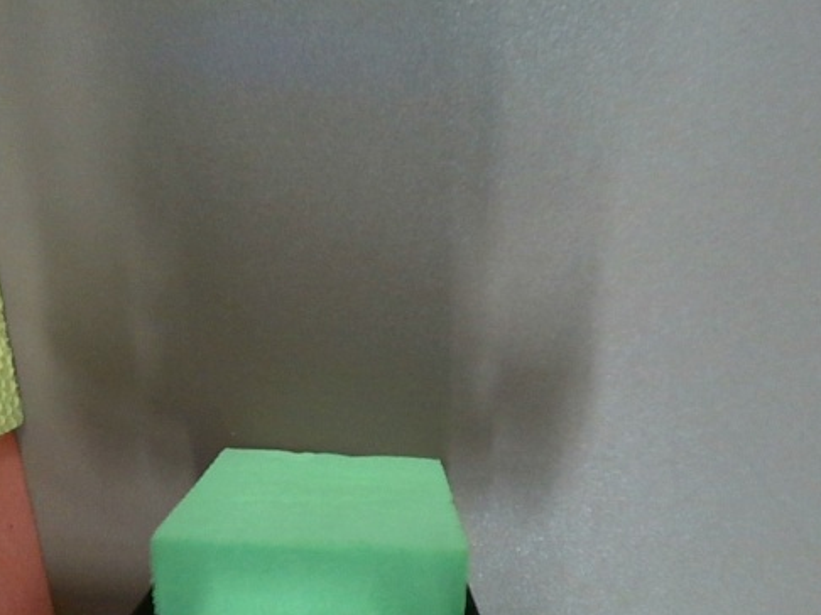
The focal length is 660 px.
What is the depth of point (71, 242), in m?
0.177
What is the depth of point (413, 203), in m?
0.162
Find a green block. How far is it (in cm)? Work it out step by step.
Location: (311, 571)
Edges: (157, 608), (462, 608)
Apparent span = 462 − 157 = 305 px
Physical span ≈ 5.7 cm
Distance from the camera = focal length × physical span ÷ apparent span = 660 × 5.7 ÷ 305 = 12.3 cm
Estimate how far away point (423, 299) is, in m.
0.166
